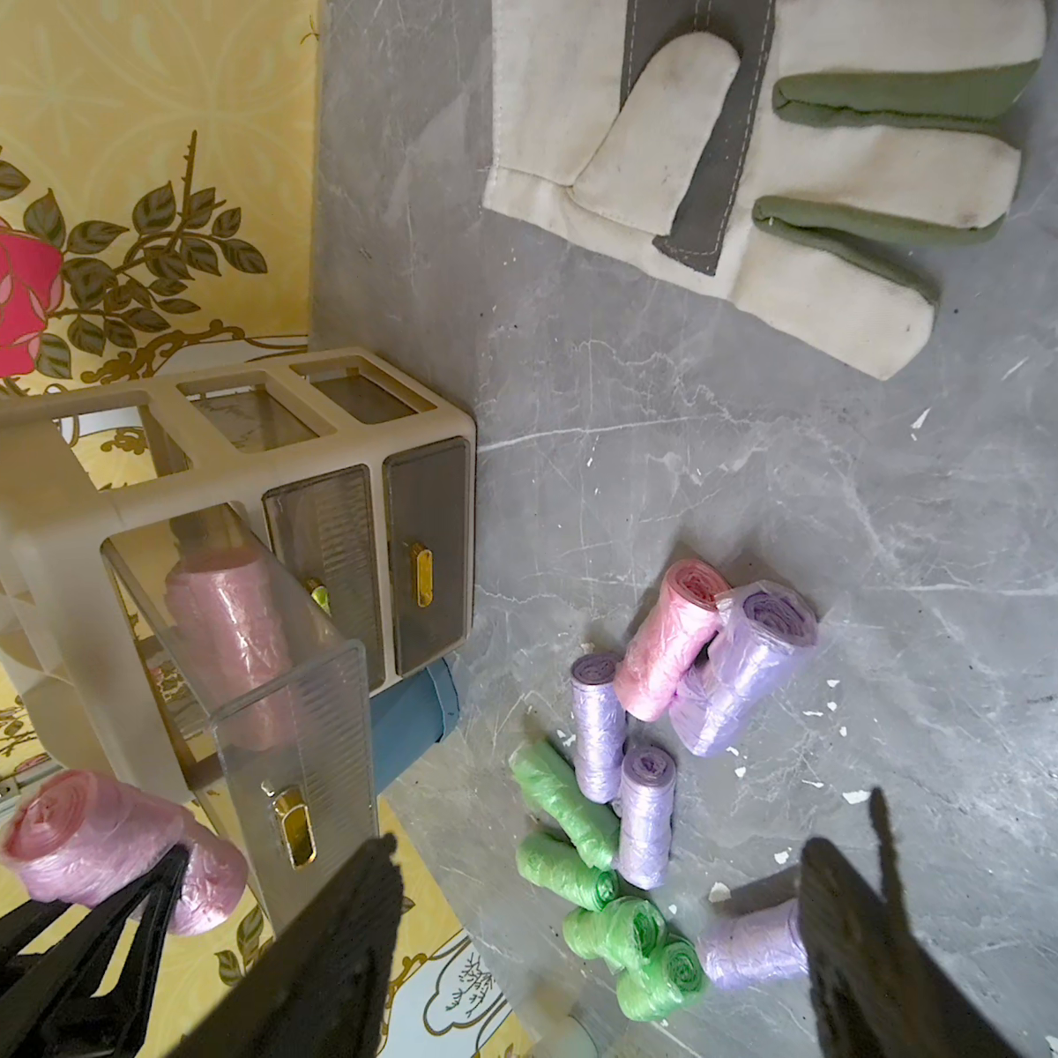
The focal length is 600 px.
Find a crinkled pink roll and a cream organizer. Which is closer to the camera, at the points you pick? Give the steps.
Crinkled pink roll: at (680, 622), depth ≈ 31.2 cm
Cream organizer: at (168, 707), depth ≈ 35.2 cm
Compare the depths: 31.2 < 35.2
Closer: crinkled pink roll
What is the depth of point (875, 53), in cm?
20.1
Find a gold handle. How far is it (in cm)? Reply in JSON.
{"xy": [420, 553], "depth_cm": 43.0}
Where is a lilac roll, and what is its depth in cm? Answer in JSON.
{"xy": [768, 641], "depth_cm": 27.5}
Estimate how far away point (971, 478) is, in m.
0.230
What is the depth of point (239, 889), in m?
0.268
